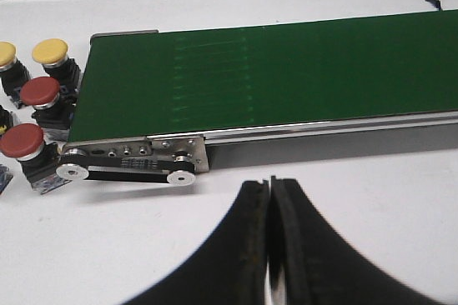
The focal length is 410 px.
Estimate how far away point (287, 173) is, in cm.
44.4
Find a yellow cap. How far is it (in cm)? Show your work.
Pixel: (51, 50)
Endpoints: (32, 51), (66, 51)
Apparent span = 66 - 32 = 34 px
Actual span: about 3.6 cm
Distance = focal length * actual span / apparent span = 410 * 3.6 / 34 = 43.4 cm
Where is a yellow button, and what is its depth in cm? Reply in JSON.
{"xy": [8, 50], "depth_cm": 45.8}
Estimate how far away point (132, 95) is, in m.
0.42
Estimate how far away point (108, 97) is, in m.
0.42
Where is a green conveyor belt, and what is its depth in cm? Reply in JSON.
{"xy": [175, 82], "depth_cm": 43.2}
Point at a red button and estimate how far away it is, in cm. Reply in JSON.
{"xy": [22, 139], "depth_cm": 38.2}
